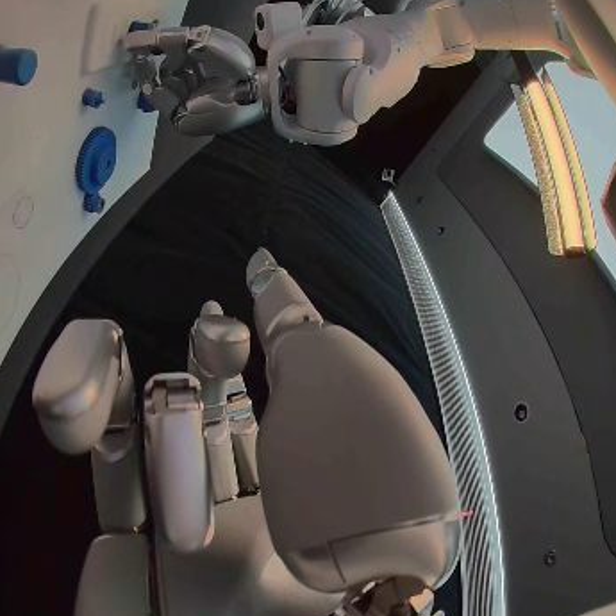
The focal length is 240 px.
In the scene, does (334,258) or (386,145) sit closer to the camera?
(334,258)

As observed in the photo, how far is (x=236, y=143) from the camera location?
1531 millimetres

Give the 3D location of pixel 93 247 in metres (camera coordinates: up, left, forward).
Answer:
(0.086, 0.309, 0.265)

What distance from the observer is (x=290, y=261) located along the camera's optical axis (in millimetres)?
1163

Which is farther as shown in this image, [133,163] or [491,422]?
[491,422]

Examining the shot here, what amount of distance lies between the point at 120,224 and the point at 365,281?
1415 millimetres

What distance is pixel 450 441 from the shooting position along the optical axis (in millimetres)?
1204

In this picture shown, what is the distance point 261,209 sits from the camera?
125.1 cm

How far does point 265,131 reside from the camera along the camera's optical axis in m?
2.012

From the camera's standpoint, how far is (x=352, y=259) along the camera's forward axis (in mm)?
1611

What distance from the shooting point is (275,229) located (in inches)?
48.64

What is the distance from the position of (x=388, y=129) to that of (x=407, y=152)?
336 millimetres

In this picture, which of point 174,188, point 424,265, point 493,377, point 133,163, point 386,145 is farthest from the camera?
point 386,145

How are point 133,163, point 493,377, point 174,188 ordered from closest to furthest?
point 133,163, point 174,188, point 493,377

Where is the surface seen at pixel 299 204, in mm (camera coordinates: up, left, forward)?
(549, 50, 1561)

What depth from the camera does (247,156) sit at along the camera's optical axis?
59.55 inches

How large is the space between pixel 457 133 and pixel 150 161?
2861mm

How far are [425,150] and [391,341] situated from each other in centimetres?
220.7

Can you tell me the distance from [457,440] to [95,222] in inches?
64.70

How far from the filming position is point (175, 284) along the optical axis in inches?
28.04

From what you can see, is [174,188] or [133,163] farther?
[174,188]

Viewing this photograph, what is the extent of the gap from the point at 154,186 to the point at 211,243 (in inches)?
19.65

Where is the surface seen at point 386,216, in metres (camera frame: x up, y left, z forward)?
(0.874, -0.933, 2.766)
